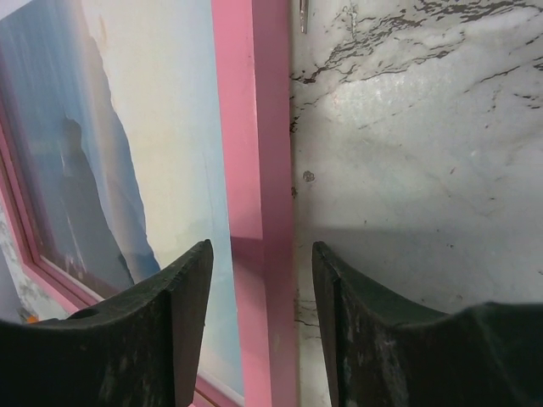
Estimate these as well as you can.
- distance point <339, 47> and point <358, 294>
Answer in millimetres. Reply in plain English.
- Point <339, 47> and point <358, 294> are 88 millimeters apart.
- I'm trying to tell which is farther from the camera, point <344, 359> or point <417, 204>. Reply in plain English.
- Of point <344, 359> and point <417, 204>, the more remote from the camera is point <417, 204>.
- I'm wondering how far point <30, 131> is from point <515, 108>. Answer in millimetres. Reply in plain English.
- distance from point <515, 108> to point <30, 131> is roughly 408 millimeters
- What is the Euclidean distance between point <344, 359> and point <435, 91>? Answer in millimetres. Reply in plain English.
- Point <435, 91> lies at a distance from point <344, 359> of about 86 millimeters.
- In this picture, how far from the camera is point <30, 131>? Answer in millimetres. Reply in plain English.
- From the viewpoint of this photo, point <30, 131> is 340 millimeters away.
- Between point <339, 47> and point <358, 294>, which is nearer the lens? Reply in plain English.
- Out of point <358, 294> and point <339, 47>, closest to the camera is point <358, 294>.
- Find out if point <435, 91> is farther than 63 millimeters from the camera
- Yes
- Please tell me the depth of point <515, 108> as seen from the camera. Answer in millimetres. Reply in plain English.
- Measured from the camera, point <515, 108> is 94 millimeters away.
